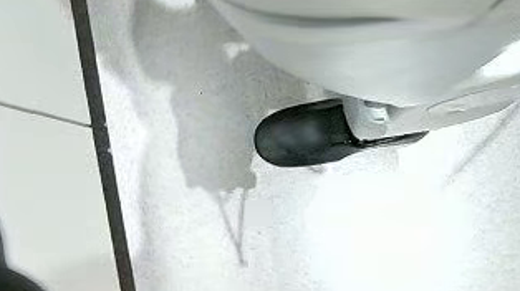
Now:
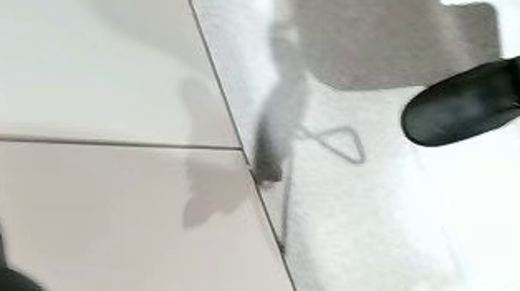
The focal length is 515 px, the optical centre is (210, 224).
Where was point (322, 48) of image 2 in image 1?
[197, 53]
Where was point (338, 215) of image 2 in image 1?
[186, 216]
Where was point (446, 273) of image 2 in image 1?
[270, 287]
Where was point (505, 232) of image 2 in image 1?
[326, 257]
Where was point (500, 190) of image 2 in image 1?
[328, 219]
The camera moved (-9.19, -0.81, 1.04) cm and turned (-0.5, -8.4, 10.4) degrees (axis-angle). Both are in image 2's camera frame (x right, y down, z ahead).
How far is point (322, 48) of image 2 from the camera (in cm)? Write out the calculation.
Same point in image 1: (197, 53)
Lens distortion: small
Without the rotation = (197, 53) rotated by (0.5, 8.4, -10.4) degrees = (241, 46)
Shift in x = 241 − 322 = -81 px
Pixels from centre = 241 − 210 = 31 px
Depth = (focal length × move right − pixels from centre × move ahead) ÷ shift = (515 × (-9.19) − 31 × 1.04) ÷ (-81) = (-4732.85 − 32.24) ÷ (-81) = -4765.09 ÷ (-81) = 58.8 cm
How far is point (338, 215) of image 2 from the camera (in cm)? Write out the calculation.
Same point in image 1: (186, 216)
Lens distortion: small
Without the rotation = (186, 216) rotated by (0.5, 8.4, -10.4) degrees = (260, 209)
Shift in x = 260 − 338 = -78 px
Pixels from centre = 260 − 210 = 50 px
Depth = (focal length × move right − pixels from centre × move ahead) ÷ shift = (515 × (-9.19) − 50 × 1.04) ÷ (-78) = (-4732.85 − 52) ÷ (-78) = -4784.85 ÷ (-78) = 61.3 cm
